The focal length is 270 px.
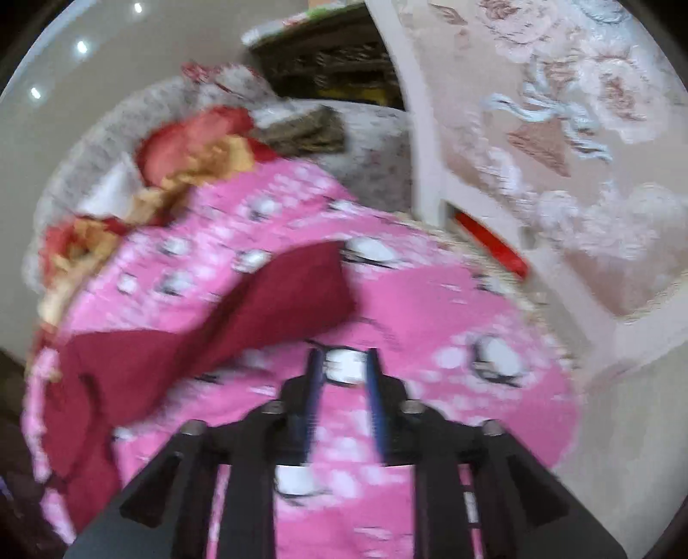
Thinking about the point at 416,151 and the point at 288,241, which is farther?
the point at 416,151

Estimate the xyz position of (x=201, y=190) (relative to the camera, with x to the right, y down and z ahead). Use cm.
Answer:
(-26.9, -18.6, 42.3)

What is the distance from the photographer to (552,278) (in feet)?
0.728

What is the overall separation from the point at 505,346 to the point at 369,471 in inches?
5.25

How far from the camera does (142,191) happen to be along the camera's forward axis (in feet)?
2.130

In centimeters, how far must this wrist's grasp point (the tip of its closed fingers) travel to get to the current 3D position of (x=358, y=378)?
6.4

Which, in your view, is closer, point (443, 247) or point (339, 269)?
point (339, 269)

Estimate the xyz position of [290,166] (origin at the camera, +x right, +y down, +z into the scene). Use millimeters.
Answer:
(-92, -208, 407)

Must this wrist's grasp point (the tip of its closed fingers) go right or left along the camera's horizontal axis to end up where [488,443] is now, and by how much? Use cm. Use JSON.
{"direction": "right", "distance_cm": 4.0}

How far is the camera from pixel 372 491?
14.1cm

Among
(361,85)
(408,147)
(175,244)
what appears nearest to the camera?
(175,244)

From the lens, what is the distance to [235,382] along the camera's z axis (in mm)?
218

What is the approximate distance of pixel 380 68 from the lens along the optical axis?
21.96 inches

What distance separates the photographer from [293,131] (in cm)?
47.5

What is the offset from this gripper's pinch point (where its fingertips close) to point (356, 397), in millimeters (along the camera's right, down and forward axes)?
(7, 41, 51)

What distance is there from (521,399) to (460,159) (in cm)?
25.5

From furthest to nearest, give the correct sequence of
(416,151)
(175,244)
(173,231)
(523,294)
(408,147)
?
(408,147) > (173,231) > (175,244) > (416,151) > (523,294)

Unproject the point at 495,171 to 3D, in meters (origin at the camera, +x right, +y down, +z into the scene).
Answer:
(0.153, -0.119, 0.219)

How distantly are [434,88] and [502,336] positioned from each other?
261 mm

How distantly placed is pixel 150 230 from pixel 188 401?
372 mm

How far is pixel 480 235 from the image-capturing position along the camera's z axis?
1.137 ft

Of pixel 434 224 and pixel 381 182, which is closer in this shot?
pixel 434 224

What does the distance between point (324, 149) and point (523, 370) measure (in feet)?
1.603

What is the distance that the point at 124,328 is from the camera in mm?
286

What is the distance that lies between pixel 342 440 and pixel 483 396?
0.102 m

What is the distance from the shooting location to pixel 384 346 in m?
0.186

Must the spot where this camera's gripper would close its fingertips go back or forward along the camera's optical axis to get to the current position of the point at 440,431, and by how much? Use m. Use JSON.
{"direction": "back", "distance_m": 0.063}
